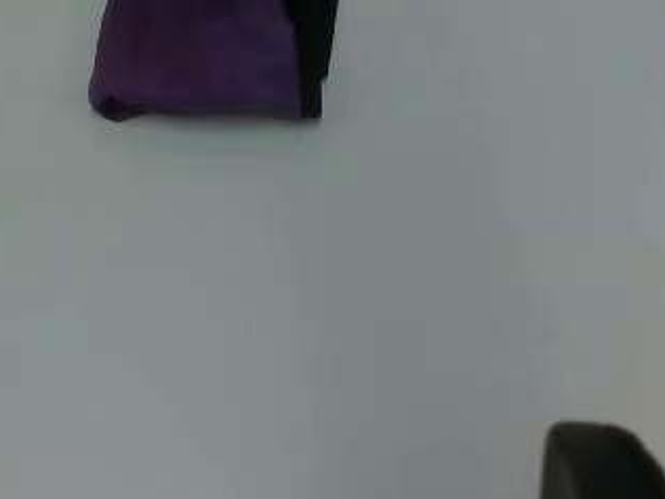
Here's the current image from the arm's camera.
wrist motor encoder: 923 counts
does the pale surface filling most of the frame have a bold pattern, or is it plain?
plain, no bold pattern

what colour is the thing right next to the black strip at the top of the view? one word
purple

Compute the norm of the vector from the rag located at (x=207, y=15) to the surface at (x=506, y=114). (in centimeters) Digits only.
13.9

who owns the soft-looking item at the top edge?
can't tell from the photo

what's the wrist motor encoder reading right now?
The wrist motor encoder reads 923 counts.

